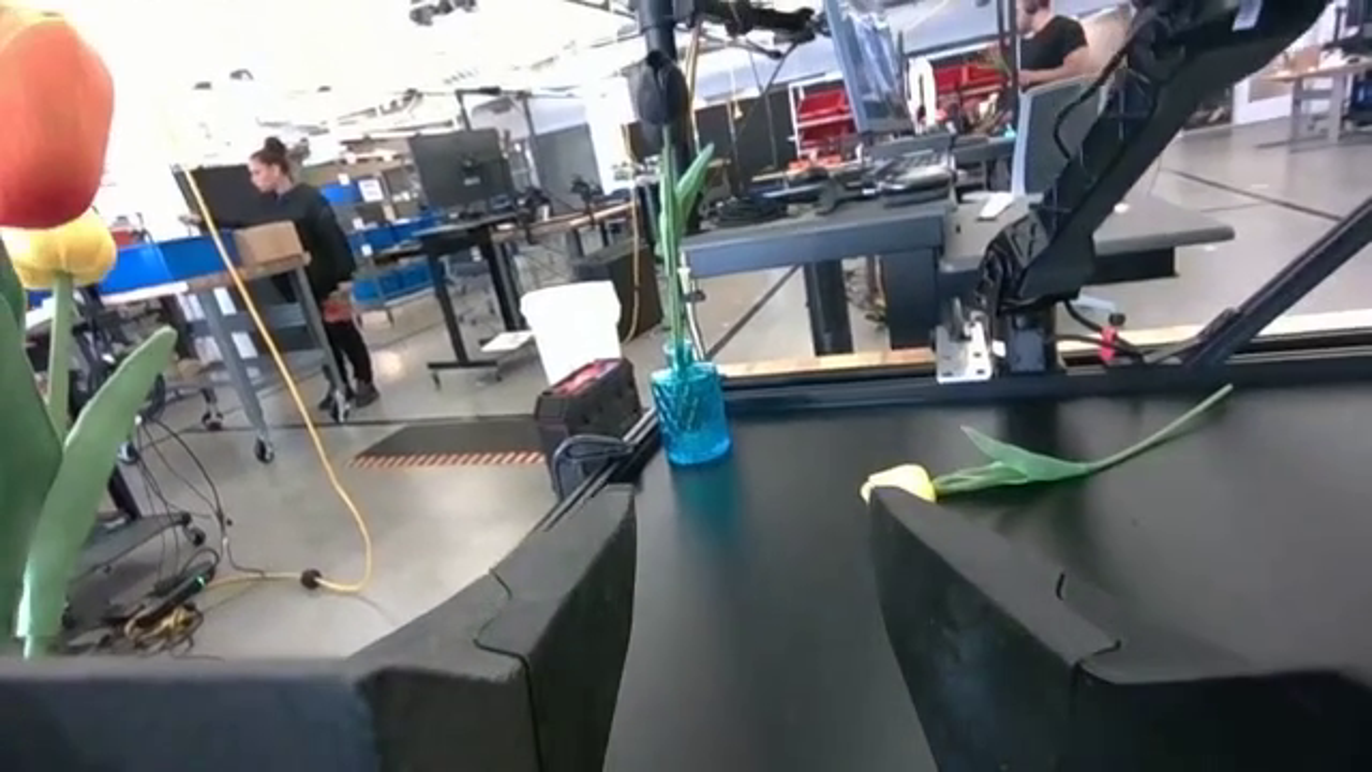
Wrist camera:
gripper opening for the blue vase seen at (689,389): 2.4 inches.
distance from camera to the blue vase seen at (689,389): 24.9 inches.
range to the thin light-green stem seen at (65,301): 8.8 inches.
